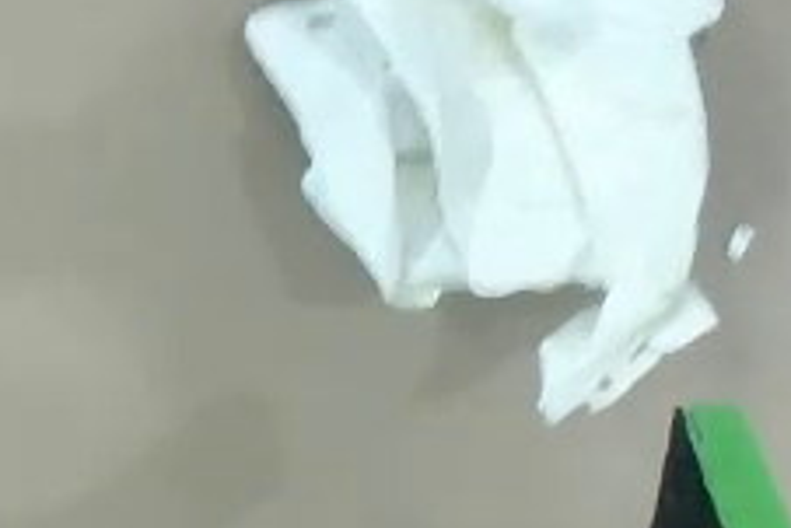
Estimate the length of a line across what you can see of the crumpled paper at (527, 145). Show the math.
Real size ≈ 6.1 cm
Edge pixels: (332, 232), (697, 70)
Size in pixels = √((697 − 332)² + (232 − 70)²) = 399 px
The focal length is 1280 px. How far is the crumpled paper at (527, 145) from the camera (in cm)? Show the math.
Distance = focal length × real size / size in pixels = 1280 × 6.1 / 399 = 19.6 cm
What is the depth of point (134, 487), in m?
0.23
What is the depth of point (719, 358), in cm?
22.3
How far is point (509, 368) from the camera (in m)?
0.22
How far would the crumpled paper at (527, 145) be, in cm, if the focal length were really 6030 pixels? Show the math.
Distance = focal length × real size / size in pixels = 6030 × 6.1 / 399 = 92.2 cm
